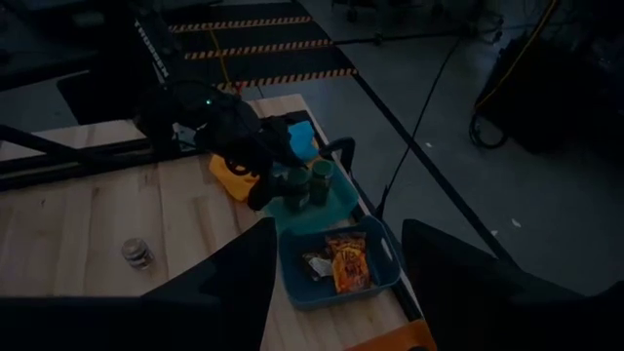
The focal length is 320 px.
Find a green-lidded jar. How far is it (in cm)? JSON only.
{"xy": [324, 166], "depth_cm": 66.1}
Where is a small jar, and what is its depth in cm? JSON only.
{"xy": [137, 253], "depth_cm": 55.3}
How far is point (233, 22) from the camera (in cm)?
310.1
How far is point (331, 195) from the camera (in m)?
0.70
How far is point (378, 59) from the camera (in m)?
2.91
